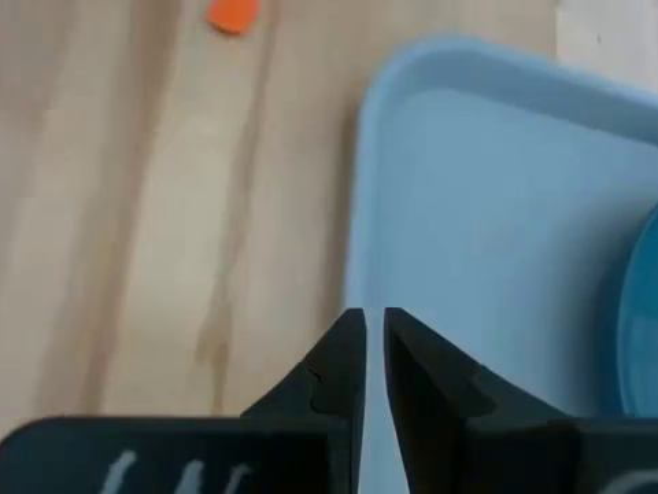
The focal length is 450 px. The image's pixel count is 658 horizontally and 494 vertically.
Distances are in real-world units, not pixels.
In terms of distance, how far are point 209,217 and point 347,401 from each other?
0.510 feet

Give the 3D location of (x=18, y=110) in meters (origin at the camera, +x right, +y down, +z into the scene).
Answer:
(-0.134, -0.059, 0.190)

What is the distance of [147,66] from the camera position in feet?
0.691

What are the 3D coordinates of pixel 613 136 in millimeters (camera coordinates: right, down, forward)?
(184, -71, 284)

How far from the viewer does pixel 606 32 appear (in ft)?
1.004

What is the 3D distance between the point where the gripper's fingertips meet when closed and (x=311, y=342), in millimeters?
97

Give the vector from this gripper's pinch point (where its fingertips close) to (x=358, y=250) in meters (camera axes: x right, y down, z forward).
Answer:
(0.002, -0.017, 0.084)

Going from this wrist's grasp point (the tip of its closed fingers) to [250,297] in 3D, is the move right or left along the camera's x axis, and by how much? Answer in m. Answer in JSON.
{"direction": "left", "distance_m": 0.046}

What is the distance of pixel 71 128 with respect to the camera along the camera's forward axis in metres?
0.195

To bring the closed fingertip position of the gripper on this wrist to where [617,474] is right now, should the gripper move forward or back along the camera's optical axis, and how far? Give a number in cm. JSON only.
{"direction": "back", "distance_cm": 7.4}

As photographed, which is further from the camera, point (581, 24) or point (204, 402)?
point (581, 24)

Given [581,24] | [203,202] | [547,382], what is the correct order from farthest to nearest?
[581,24] → [547,382] → [203,202]

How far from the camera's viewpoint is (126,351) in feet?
0.590

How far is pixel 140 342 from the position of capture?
182 millimetres

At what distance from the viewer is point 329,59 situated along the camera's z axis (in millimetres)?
239

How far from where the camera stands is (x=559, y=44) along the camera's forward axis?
29.1 centimetres

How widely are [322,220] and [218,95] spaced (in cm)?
7.9

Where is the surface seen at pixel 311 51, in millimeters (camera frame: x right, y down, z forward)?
(-9, -104, 237)

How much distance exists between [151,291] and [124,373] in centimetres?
3.4

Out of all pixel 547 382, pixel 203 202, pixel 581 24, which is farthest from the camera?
pixel 581 24

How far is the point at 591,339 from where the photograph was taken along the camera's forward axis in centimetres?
24.4

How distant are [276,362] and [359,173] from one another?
3.64 inches

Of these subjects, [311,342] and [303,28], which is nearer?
[311,342]

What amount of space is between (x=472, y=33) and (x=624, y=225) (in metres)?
0.150

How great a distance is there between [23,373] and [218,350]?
73 millimetres

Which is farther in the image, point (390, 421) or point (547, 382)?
point (547, 382)

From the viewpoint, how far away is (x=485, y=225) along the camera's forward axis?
0.793 ft
